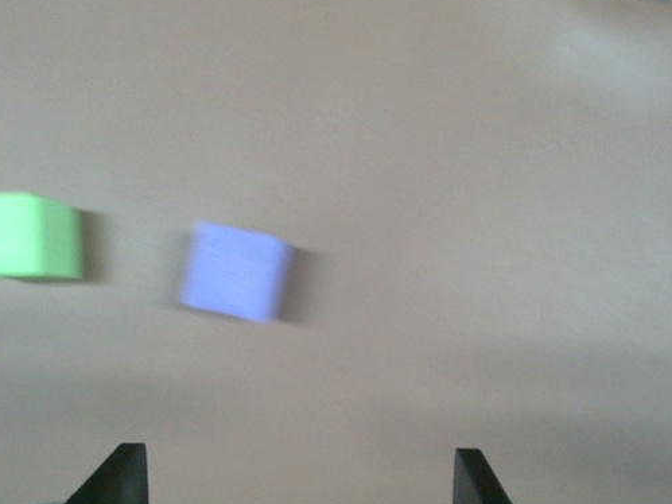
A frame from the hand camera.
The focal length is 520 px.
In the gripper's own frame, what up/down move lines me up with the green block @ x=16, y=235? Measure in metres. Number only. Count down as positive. -0.073
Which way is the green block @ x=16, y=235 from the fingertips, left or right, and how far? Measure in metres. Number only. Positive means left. 0.222
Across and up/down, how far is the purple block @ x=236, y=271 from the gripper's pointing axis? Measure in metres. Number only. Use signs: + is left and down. (0.061, -0.047)
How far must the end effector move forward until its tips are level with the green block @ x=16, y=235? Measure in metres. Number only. 0.222
